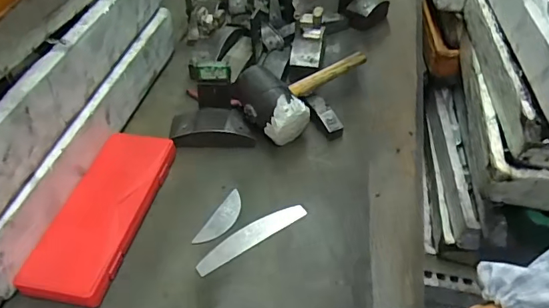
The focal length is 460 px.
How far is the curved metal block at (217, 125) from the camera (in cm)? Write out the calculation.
Edges: (169, 136), (254, 136)
Actual size ≈ 12.9 cm
Size in pixels = 254 - 169 = 85 px
Depth = focal length * actual size / size in pixels = 460 * 12.9 / 85 = 69.8 cm
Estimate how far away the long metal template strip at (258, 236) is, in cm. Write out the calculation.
Edges: (195, 268), (301, 205)
Actual size ≈ 15.6 cm
Size in pixels = sqrt((301 - 195)^2 + (268 - 205)^2) = 123 px
Depth = focal length * actual size / size in pixels = 460 * 15.6 / 123 = 58.3 cm
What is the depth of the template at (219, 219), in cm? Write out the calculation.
Edges: (237, 189), (192, 243)
Actual size ≈ 9.3 cm
Size in pixels = sqrt((237 - 192)^2 + (243 - 189)^2) = 70 px
Depth = focal length * actual size / size in pixels = 460 * 9.3 / 70 = 61.1 cm
